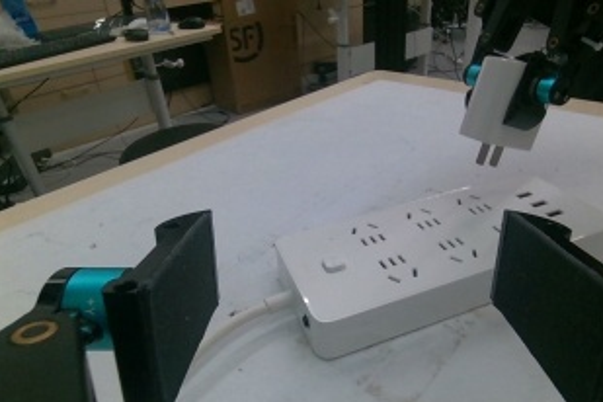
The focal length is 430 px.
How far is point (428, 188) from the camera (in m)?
0.386
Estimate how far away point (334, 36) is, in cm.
290.1
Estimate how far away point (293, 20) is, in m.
2.684
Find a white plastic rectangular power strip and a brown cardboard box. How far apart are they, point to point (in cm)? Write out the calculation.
White plastic rectangular power strip: pixel (385, 272), depth ~ 24.9 cm
Brown cardboard box: pixel (250, 53), depth ~ 256.9 cm
Offset across the image ~ 120.8 cm
Depth offset = 256.9 - 24.9 = 232.0 cm
Total distance = sqrt(offset across the image**2 + depth offset**2) = sqrt(120.8**2 + 232.0**2) = 261.6 cm
